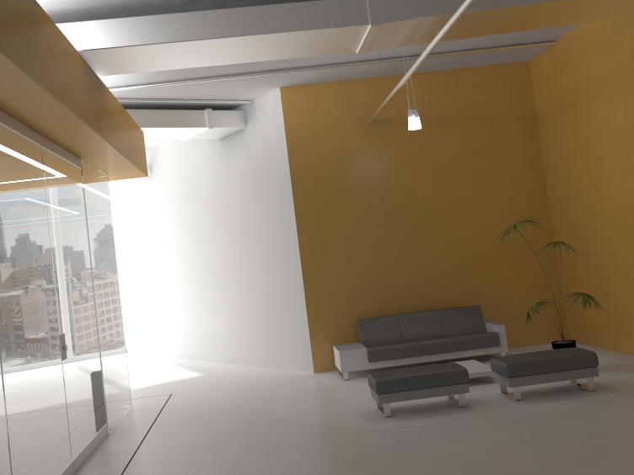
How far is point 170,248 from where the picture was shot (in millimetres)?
15612

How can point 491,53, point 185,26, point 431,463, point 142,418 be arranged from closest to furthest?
point 431,463 → point 185,26 → point 142,418 → point 491,53

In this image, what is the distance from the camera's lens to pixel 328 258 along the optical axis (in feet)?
38.4

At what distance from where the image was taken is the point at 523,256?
39.2 ft

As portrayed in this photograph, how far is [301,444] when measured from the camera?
729cm

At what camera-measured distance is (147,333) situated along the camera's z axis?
17.0 meters

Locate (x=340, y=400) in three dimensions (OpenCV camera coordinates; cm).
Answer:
(28, 199, 924)

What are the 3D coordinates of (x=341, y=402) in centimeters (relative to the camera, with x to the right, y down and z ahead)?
(29, 199, 908)

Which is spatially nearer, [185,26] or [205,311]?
[185,26]

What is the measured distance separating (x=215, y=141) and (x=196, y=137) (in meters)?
0.65

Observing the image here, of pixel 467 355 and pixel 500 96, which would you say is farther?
pixel 500 96

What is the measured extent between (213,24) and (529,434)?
4.84 m

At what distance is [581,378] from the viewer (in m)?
8.19

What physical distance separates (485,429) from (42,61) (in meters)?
5.05

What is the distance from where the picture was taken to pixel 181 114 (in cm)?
1198

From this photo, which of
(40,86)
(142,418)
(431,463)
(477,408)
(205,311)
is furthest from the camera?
(205,311)

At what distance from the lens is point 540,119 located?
11933 mm

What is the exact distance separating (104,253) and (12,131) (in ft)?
11.9

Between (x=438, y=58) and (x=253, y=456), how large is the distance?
6.73 m

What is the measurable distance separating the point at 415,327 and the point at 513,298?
1766mm

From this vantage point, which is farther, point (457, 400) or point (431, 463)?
point (457, 400)

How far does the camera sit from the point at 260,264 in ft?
41.6

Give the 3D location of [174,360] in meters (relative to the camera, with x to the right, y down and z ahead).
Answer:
(-2.95, 2.54, 15.48)
